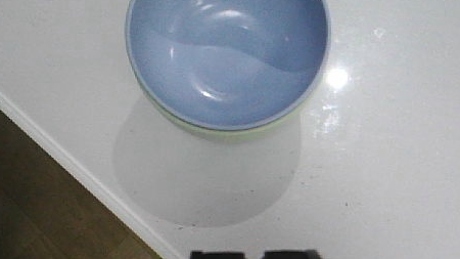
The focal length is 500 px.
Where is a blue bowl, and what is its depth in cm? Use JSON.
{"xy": [226, 20], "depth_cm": 39.3}
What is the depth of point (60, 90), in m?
0.40
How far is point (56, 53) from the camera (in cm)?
41.5
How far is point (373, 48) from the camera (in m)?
0.42
